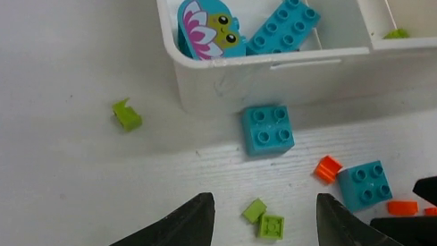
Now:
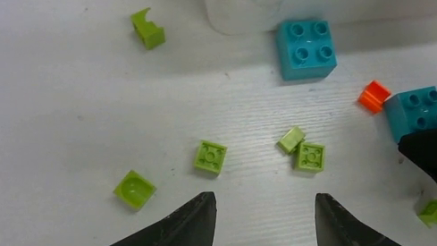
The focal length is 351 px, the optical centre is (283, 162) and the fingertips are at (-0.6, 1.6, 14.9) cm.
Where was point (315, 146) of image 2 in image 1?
[275, 217]
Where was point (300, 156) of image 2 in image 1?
[262, 227]
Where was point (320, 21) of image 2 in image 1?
[279, 107]
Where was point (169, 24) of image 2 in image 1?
[145, 110]
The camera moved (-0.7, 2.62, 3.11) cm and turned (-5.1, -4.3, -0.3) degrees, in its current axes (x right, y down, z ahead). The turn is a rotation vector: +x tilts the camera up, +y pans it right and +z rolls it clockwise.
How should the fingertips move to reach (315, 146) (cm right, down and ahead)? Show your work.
In image 1: (275, 217)
Lens distortion: small
Without the rotation = (275, 217) rotated by (5.1, 4.3, 0.3) degrees = (301, 185)
Shift in y = 185 - 146 = 39 px
Pixels from centre = 185 - 162 = 23 px
Depth = (focal length · move down - pixels from centre · move ahead) / shift = (351 · 2.62 - 23 · 3.11) / 39 = (919.62 - 71.53) / 39 = 848.09 / 39 = 21.7 cm
Right of the camera = (x - centre x) · depth / focal length = (315 - 283) · 21.7 / 351 = 2.0 cm
Down from the camera = (y - centre y) · depth / focal length = (146 - 162) · 21.7 / 351 = -1.0 cm
Offset = (right, down, depth) - fingertips = (2.0, -1.0, 21.7) - (-0.6, 1.6, 14.9) = (2.6, -2.6, 6.8) cm
Would the fingertips close on that exact spot? no
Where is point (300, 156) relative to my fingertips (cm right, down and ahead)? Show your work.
In image 1: (262, 227)
Lens distortion: small
Without the rotation = (262, 227) rotated by (5.1, 4.3, 0.3) degrees = (288, 195)
Shift in y = 195 - 156 = 39 px
Pixels from centre = 195 - 162 = 33 px
Depth = (focal length · move down - pixels from centre · move ahead) / shift = (351 · 2.62 - 33 · 3.11) / 39 = (919.62 - 102.63) / 39 = 816.99 / 39 = 20.9 cm
Right of the camera = (x - centre x) · depth / focal length = (300 - 283) · 20.9 / 351 = 1.0 cm
Down from the camera = (y - centre y) · depth / focal length = (156 - 162) · 20.9 / 351 = -0.4 cm
Offset = (right, down, depth) - fingertips = (1.0, -0.4, 20.9) - (-0.6, 1.6, 14.9) = (1.6, -2.0, 6.0) cm
Would the fingertips close on that exact spot? no
